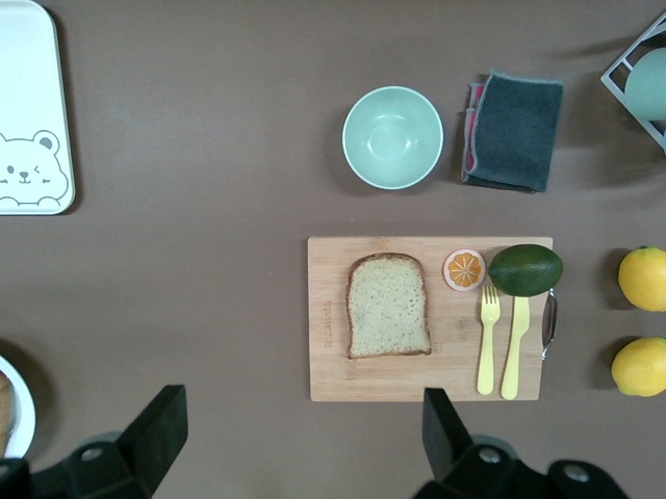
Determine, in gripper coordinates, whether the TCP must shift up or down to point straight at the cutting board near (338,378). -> Down
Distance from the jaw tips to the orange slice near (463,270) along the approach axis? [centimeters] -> 37.9 cm
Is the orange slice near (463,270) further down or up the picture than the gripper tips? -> Up
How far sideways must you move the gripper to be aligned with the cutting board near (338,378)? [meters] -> 0.019 m to the right
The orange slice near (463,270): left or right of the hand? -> Right
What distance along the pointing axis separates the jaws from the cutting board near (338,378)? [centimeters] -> 39.6 cm
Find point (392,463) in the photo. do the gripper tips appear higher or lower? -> Higher
